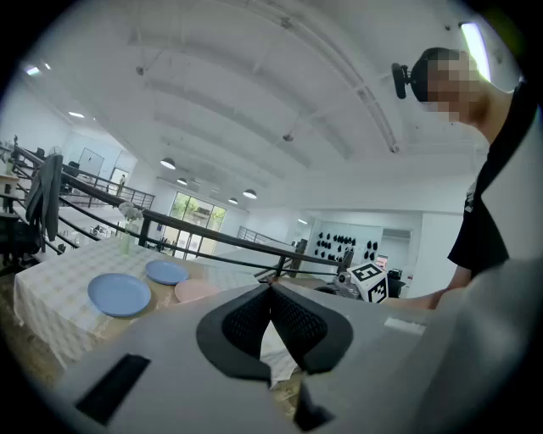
* **estimated 3D distance, the spot at column 206, row 303 to the spot at column 217, row 282:** 0.8 metres
* **the spot at column 281, row 164 or the spot at column 217, row 282 farther away:** the spot at column 281, row 164
* **the spot at column 200, row 130 depth from viewpoint:** 3.3 metres
